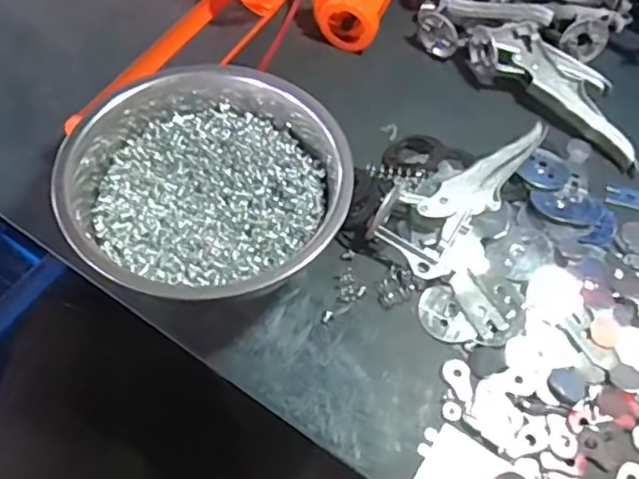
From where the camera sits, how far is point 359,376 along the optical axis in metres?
0.407

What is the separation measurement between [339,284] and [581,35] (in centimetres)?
34.1

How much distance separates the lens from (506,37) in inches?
21.81

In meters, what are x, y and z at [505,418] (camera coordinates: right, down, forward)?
(0.118, 0.114, 0.394)

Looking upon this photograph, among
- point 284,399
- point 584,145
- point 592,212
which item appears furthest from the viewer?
point 584,145

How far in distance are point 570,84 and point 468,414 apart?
0.995ft

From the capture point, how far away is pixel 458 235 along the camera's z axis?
1.488 ft

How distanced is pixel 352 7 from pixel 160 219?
0.263m

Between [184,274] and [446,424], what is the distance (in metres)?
0.190

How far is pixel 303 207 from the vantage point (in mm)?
422

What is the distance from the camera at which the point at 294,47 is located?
569 mm

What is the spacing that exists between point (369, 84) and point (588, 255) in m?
0.238

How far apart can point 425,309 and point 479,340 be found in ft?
0.136

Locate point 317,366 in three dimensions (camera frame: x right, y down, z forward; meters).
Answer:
(-0.001, 0.084, 0.406)

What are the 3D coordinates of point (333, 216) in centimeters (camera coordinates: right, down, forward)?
(0.9, -1.4, 38.5)

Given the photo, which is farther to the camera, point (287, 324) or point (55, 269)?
point (55, 269)

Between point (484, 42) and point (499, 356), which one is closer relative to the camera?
point (499, 356)

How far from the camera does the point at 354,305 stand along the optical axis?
43.4 centimetres

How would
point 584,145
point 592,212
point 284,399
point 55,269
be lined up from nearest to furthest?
1. point 284,399
2. point 592,212
3. point 584,145
4. point 55,269

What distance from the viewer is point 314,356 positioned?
40.9 cm

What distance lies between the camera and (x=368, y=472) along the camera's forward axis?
37.4cm

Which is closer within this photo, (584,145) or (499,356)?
(499,356)

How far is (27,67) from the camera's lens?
537 mm
